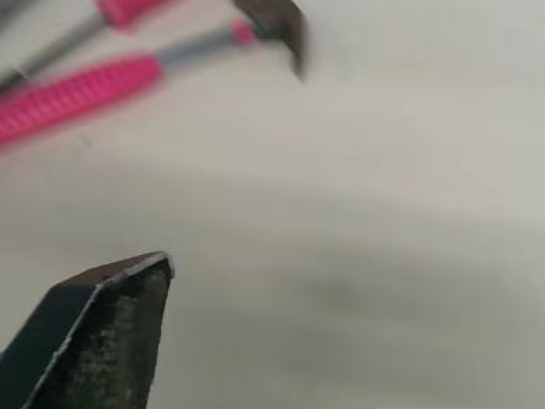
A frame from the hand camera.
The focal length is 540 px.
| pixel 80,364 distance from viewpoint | 7cm |
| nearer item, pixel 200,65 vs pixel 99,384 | pixel 99,384 |
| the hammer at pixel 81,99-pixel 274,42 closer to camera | the hammer at pixel 81,99 |
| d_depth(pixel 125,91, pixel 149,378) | 15cm |
